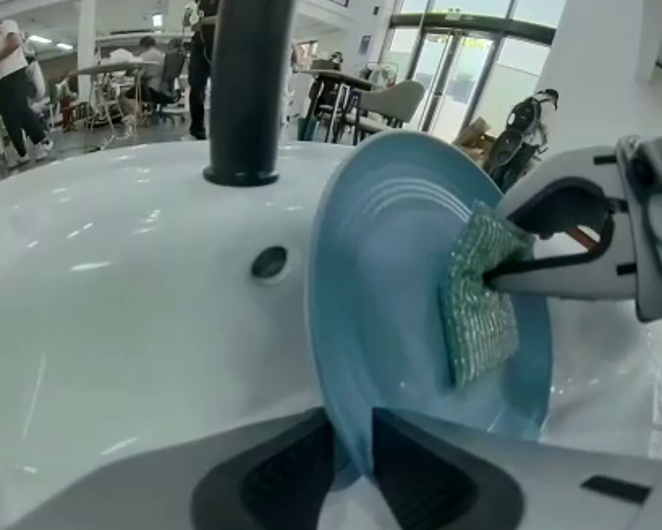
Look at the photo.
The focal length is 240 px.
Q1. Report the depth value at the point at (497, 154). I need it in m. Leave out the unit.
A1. 2.105

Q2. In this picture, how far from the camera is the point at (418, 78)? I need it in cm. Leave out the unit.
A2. 384.9

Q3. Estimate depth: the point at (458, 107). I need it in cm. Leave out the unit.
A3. 343.2

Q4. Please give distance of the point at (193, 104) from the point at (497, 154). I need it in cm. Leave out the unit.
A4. 287.3

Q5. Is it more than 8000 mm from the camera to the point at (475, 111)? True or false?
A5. false

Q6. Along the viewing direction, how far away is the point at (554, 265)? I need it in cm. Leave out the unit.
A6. 11.4

